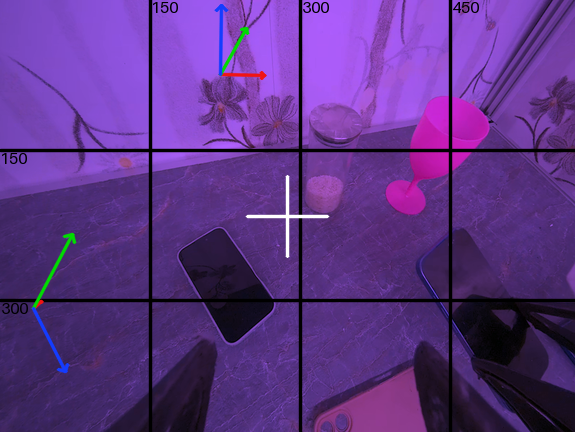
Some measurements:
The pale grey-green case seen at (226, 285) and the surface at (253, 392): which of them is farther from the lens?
The pale grey-green case seen at (226, 285)

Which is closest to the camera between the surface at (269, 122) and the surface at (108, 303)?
The surface at (108, 303)

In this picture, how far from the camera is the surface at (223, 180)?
447 millimetres

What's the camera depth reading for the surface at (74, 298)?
342 millimetres

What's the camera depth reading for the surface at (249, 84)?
432 millimetres

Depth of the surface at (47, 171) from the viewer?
456 millimetres

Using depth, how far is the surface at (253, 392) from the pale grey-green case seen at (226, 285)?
122 millimetres

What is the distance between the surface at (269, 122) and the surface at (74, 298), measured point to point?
393 millimetres

